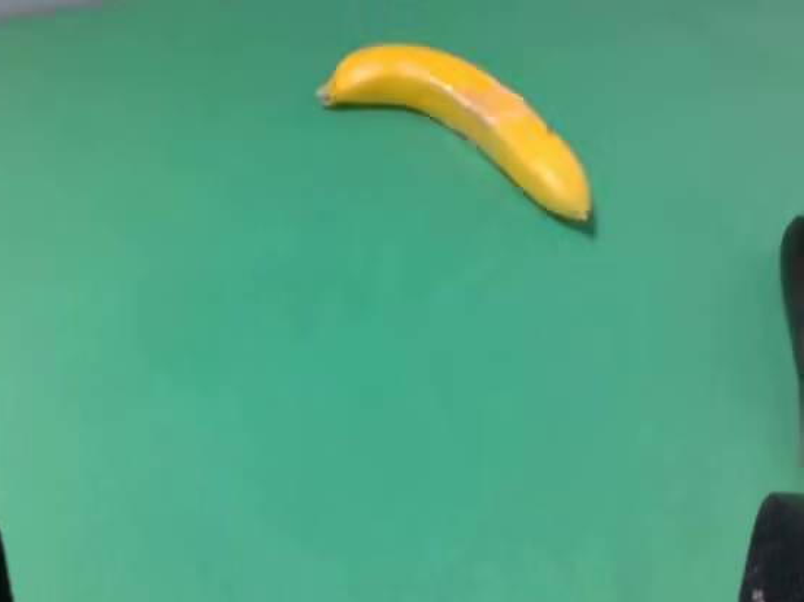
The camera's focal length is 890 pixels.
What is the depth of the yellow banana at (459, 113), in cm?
55.6
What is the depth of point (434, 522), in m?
0.40
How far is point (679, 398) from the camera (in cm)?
45.0
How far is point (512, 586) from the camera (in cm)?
38.8
